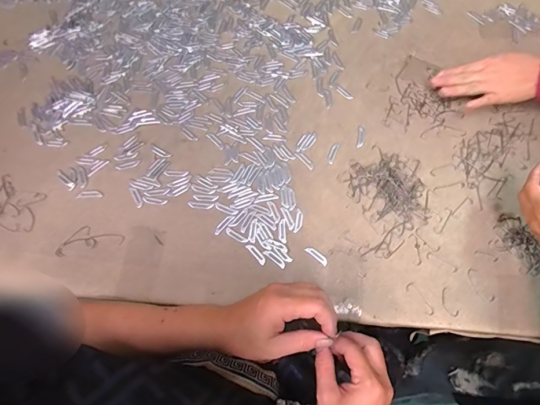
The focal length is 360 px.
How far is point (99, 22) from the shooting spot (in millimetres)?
634

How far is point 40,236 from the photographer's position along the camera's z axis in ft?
1.69

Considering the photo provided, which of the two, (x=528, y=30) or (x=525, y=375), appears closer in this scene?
(x=525, y=375)

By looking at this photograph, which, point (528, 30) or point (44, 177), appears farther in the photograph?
point (528, 30)

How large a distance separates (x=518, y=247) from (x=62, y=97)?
0.71 metres

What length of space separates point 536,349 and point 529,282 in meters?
0.14

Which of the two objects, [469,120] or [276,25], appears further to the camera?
[276,25]

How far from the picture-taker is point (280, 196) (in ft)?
1.71

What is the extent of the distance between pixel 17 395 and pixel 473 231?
1.716 ft

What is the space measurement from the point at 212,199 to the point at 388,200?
253mm

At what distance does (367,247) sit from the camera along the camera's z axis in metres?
0.49

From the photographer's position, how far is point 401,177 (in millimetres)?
524

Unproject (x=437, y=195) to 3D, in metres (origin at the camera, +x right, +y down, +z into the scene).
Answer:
(0.245, -0.010, 0.515)

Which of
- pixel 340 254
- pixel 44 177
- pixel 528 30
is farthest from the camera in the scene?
pixel 528 30

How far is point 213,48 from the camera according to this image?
611mm

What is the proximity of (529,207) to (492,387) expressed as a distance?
349mm

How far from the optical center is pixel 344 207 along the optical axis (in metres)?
0.51

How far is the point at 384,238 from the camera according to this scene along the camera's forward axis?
497mm

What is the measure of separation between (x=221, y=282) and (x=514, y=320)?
1.281 ft

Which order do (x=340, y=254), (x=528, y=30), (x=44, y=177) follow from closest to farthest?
(x=340, y=254) → (x=44, y=177) → (x=528, y=30)

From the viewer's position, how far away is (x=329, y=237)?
0.50 meters

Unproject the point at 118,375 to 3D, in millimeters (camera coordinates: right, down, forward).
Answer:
(-119, 136, 290)

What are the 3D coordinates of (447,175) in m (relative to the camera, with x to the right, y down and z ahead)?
(0.264, -0.040, 0.525)
